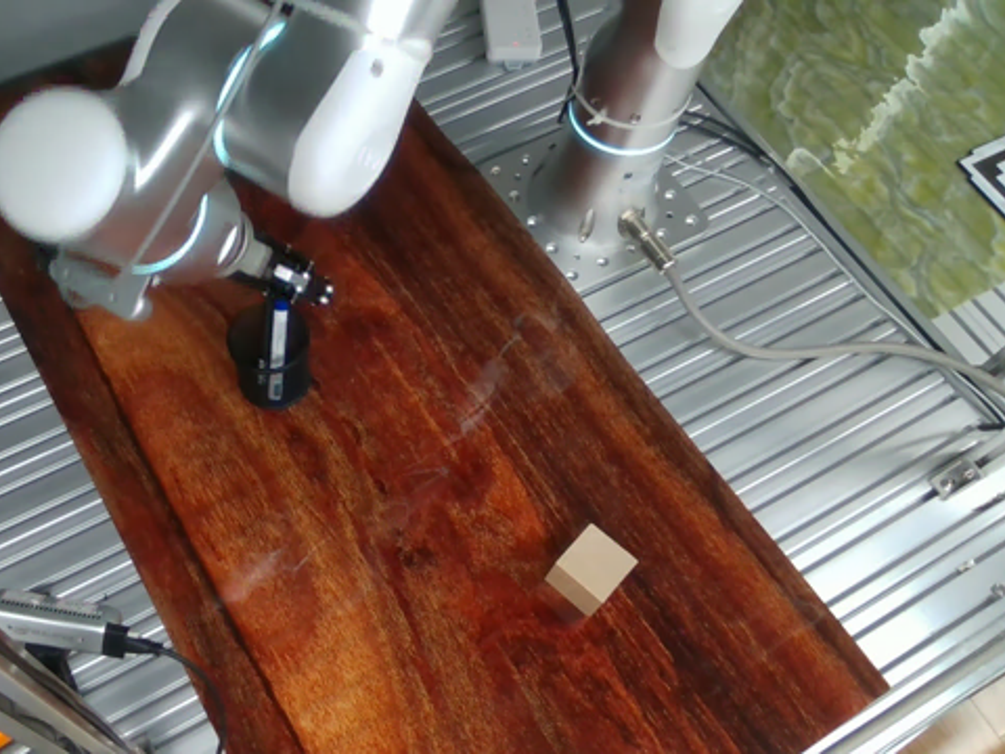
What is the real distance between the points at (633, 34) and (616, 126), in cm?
11.7
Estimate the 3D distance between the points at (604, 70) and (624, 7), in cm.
7.7
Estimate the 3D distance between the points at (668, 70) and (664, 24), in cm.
6.9
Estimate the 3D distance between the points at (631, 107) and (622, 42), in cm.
7.5
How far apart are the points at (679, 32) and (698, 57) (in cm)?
7.0
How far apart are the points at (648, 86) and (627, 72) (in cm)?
2.7
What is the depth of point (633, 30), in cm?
94.8
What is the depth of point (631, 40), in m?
0.958
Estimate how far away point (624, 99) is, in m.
1.013
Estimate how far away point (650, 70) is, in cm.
97.1
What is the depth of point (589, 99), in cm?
104.9
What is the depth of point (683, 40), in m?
0.926
